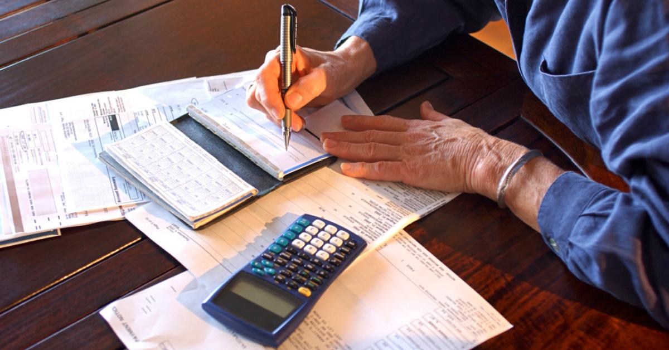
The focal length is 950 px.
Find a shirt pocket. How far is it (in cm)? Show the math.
Location: (570, 100)
Edge pixels: (544, 59), (596, 145)
Span in the image = sqrt((596 - 544)^2 + (145 - 59)^2) = 100 px
Actual span ≈ 9.8 cm
Depth = focal length * actual span / span in the image = 950 * 9.8 / 100 = 93.1 cm
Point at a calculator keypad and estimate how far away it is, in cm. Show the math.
Location: (305, 255)
Edge pixels: (255, 273), (349, 236)
Span in the image = sqrt((349 - 255)^2 + (273 - 236)^2) = 101 px
Actual span ≈ 8.9 cm
Depth = focal length * actual span / span in the image = 950 * 8.9 / 101 = 83.7 cm
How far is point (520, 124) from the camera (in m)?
0.998
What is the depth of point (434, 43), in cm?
112.2
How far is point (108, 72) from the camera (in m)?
1.073
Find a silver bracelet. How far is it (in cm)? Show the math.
Location: (512, 173)
Edge pixels: (497, 204), (532, 149)
Span in the image = sqrt((532 - 497)^2 + (204 - 149)^2) = 65 px
Actual span ≈ 6.2 cm
Depth = focal length * actual span / span in the image = 950 * 6.2 / 65 = 90.6 cm
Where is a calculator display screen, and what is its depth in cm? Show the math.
Location: (257, 301)
Edge pixels: (218, 293), (294, 310)
Span in the image = sqrt((294 - 218)^2 + (310 - 293)^2) = 78 px
Actual span ≈ 6.5 cm
Depth = focal length * actual span / span in the image = 950 * 6.5 / 78 = 79.2 cm
